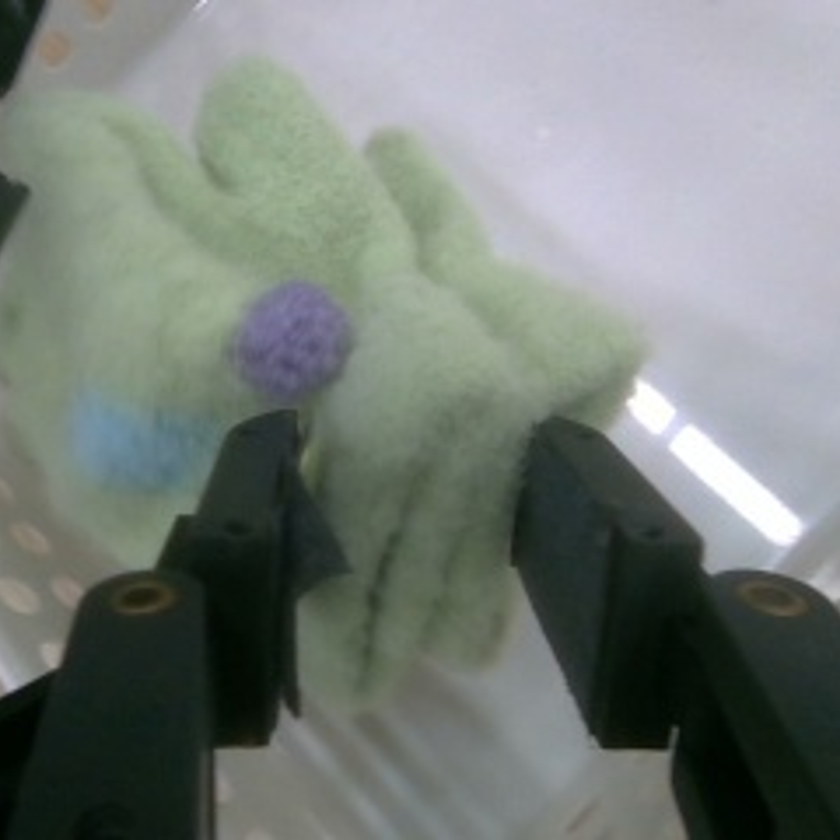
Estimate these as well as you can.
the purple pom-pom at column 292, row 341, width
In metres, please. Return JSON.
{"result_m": 0.013}
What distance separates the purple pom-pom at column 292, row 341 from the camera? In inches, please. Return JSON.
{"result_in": 3.7}
